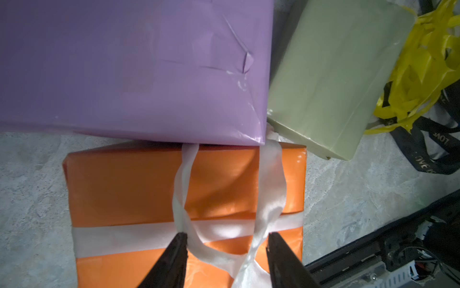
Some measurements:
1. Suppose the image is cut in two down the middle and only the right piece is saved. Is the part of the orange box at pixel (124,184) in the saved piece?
No.
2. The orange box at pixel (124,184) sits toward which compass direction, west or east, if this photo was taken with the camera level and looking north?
West.
